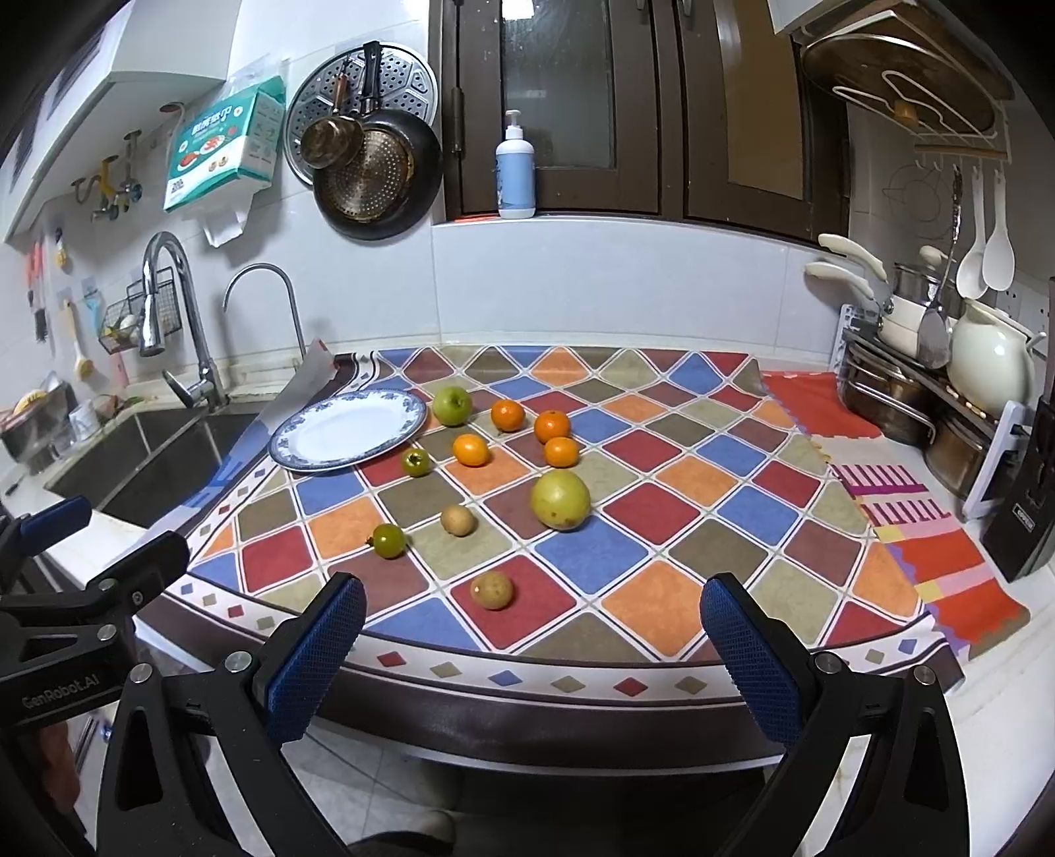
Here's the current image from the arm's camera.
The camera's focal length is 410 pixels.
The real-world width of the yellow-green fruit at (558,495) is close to 1.9 inches.
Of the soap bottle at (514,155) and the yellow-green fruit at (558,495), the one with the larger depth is the soap bottle.
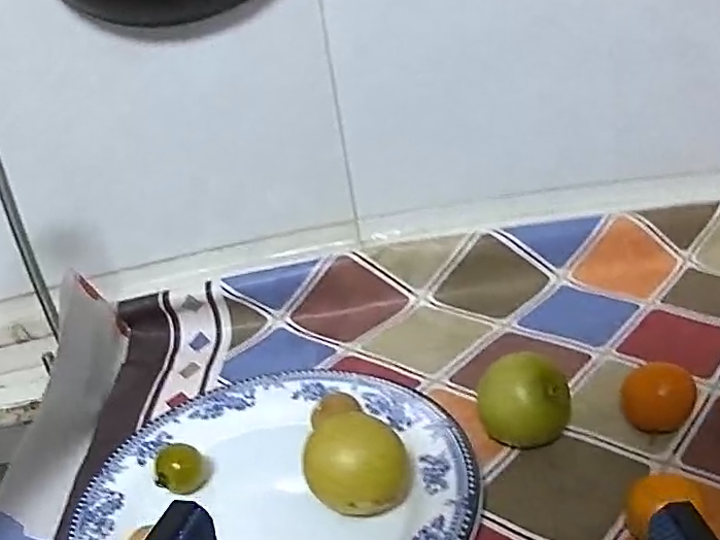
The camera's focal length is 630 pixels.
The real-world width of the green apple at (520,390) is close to 1.9 inches.
